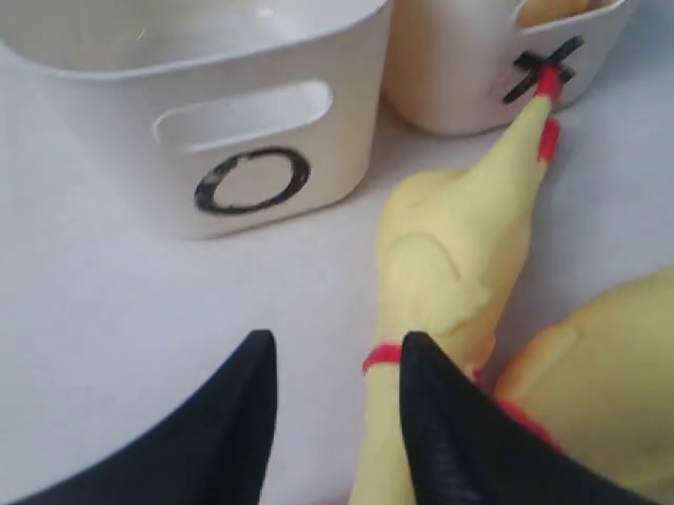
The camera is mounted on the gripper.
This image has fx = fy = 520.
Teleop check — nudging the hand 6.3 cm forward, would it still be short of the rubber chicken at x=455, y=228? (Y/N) Y
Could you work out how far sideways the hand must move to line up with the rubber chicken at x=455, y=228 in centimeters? right: 5.1
